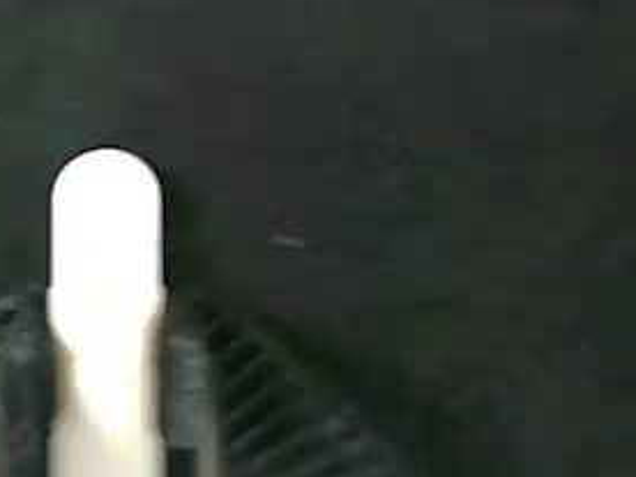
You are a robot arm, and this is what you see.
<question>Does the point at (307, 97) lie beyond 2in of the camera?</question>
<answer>yes</answer>
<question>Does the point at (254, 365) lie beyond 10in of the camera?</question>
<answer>no</answer>
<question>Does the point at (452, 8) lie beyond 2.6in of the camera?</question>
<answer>yes</answer>
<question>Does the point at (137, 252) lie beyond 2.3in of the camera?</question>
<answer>yes</answer>
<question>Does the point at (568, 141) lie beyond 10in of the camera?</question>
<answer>no</answer>
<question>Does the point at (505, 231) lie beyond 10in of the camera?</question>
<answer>no</answer>
